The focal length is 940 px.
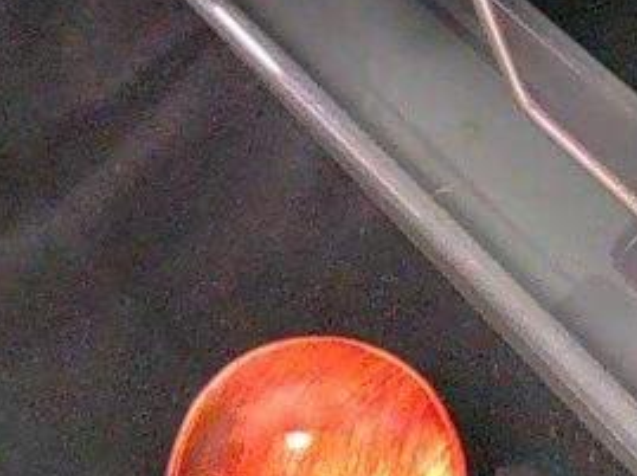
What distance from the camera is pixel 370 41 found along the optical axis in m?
0.251

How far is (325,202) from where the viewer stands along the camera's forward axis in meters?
0.241

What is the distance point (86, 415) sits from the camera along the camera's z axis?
0.701ft

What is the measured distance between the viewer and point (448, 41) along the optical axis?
0.252 meters

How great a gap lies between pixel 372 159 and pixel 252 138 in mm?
35

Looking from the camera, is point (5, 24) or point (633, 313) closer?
point (633, 313)

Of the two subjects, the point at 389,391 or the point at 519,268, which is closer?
the point at 389,391

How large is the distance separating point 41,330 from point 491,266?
10.8cm

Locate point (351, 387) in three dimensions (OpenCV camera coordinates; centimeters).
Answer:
(0.6, 3.0, 19.3)

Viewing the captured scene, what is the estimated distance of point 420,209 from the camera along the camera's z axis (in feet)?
0.752

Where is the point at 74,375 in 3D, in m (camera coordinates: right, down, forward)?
(-0.057, 0.032, 0.217)

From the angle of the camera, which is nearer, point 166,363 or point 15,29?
point 166,363

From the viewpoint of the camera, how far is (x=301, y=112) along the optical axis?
0.785 ft

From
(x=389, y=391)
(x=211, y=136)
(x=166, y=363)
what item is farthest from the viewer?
(x=211, y=136)

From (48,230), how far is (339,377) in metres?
0.086

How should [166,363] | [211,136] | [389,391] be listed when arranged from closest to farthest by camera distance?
[389,391] → [166,363] → [211,136]

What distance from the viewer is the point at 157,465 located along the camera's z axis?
21.2cm

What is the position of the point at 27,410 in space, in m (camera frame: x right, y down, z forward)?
(-0.067, 0.039, 0.213)

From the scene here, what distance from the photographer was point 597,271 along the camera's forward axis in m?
0.231

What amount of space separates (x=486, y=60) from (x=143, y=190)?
98 mm

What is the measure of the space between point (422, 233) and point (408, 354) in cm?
2.9

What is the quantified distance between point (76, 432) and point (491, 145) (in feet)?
0.406

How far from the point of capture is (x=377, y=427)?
19.2 centimetres
